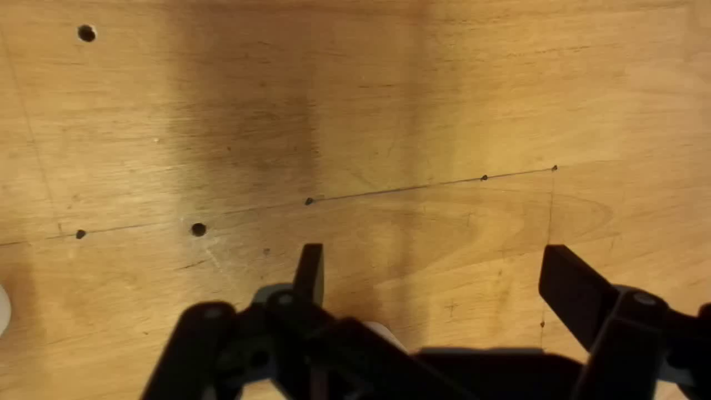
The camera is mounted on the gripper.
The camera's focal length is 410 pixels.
estimated depth of point (304, 154): 29 centimetres
depth to point (607, 70): 34 centimetres
depth to point (124, 243): 27 centimetres
